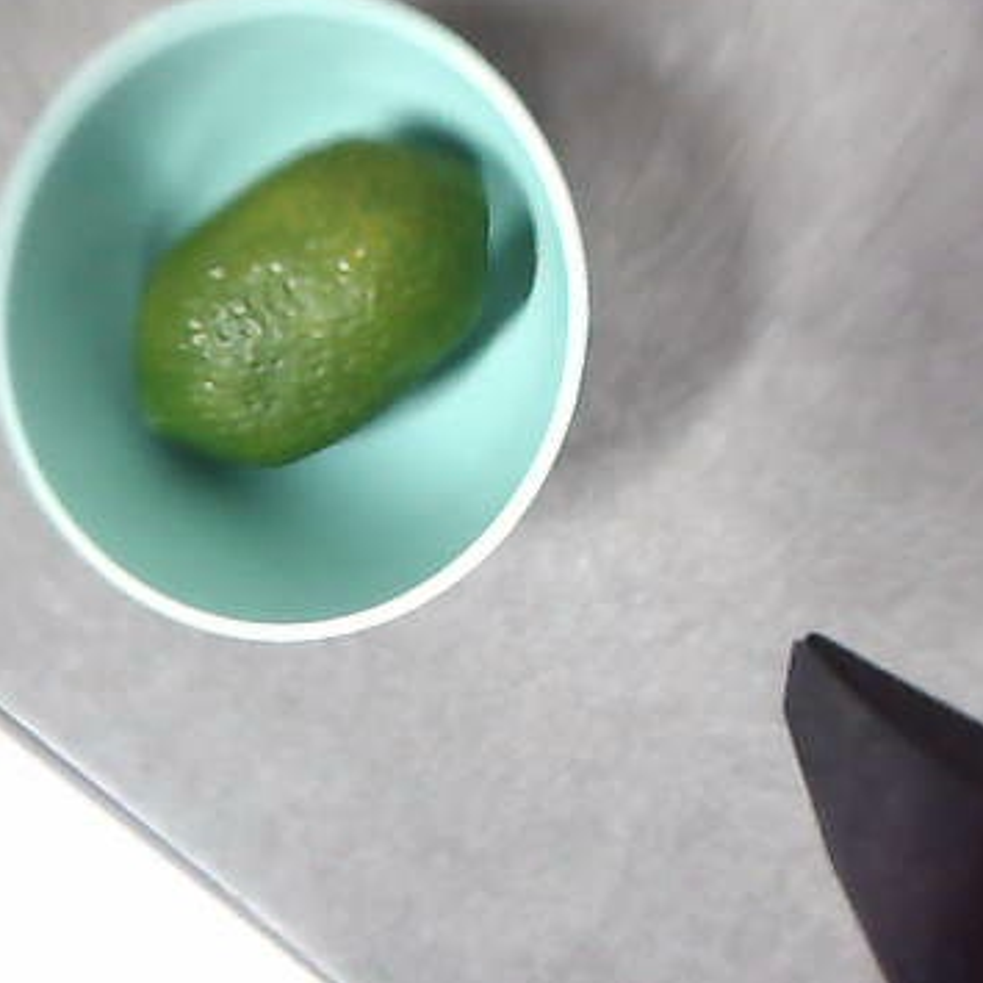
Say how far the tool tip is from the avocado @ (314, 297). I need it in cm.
12.3 cm
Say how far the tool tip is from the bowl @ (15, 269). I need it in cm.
16.5 cm
